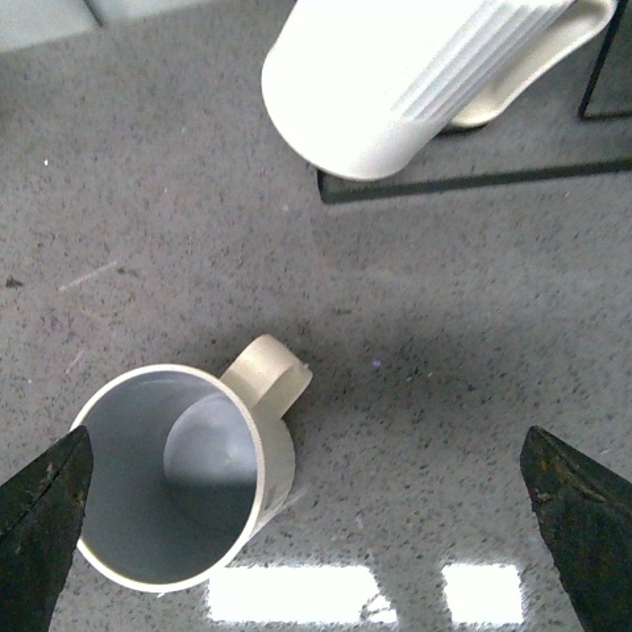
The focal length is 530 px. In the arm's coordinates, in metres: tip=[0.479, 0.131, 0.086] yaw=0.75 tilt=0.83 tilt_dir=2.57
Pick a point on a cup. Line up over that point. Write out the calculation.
Cup: pixel (179, 481)
Spot straight below the gripper: (358, 458)
Error right in the picture ≈ -0.096 m
Error up in the picture ≈ -0.013 m
Picture right, in the arm's axes = (cos(yaw), sin(yaw)) = (cos(0.75), sin(0.75)) = (0.732, 0.682)
Picture up, in the arm's axes = (-sin(yaw), cos(yaw)) = (-0.682, 0.732)
Move = error right × picture right + error up × picture up = -0.096 × (0.732, 0.682) + (-0.013) × (-0.682, 0.732) = (-0.061, -0.075) m
Target = tip + move = (0.479, 0.131) + (-0.061, -0.075) = (0.418, 0.056) m
Distance to move = √((-0.061)² + (-0.075)²) = 0.097 m
Already lined up (within 0.02 m)? 0.097 ≥ 0.02, so no
